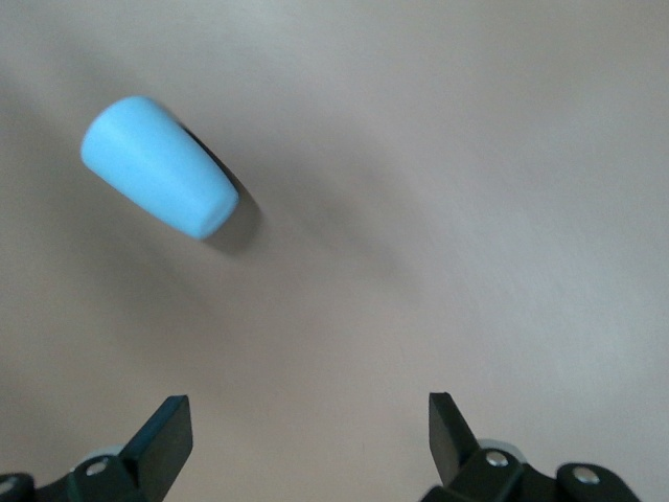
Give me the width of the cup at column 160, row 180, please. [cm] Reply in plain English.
About 7.0 centimetres, judging by the image.

